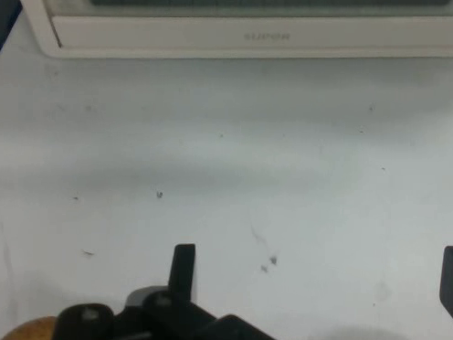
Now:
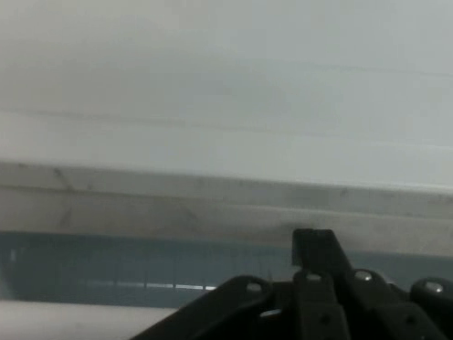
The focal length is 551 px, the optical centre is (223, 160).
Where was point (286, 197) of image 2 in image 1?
out of view
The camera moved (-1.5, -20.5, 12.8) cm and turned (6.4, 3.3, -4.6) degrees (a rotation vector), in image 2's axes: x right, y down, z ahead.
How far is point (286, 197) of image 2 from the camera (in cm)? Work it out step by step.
Same point in image 1: out of view, so can't triangulate
Depth by eye ≈ 18.6 cm
